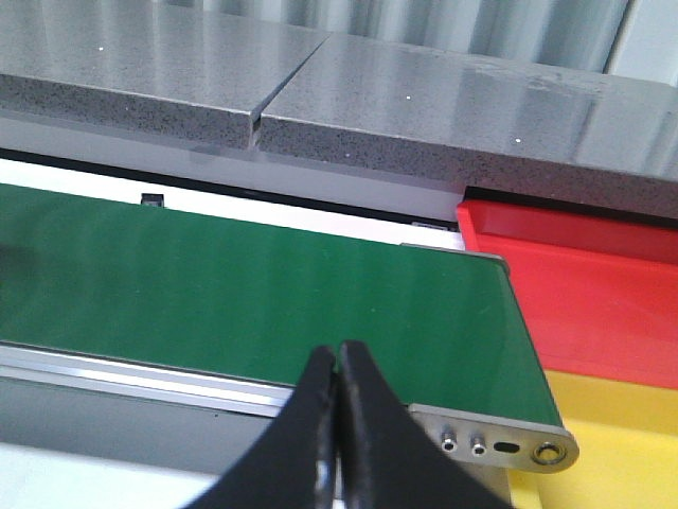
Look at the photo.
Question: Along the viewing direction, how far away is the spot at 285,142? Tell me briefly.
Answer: The depth at the spot at 285,142 is 0.518 m.

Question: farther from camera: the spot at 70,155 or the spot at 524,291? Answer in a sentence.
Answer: Out of the spot at 70,155 and the spot at 524,291, the one further from the camera is the spot at 70,155.

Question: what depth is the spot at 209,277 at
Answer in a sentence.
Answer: Seen from the camera, the spot at 209,277 lies at a depth of 0.312 m.

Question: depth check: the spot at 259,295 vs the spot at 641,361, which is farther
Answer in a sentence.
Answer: Between the spot at 259,295 and the spot at 641,361, the greater distance from the camera belongs to the spot at 641,361.

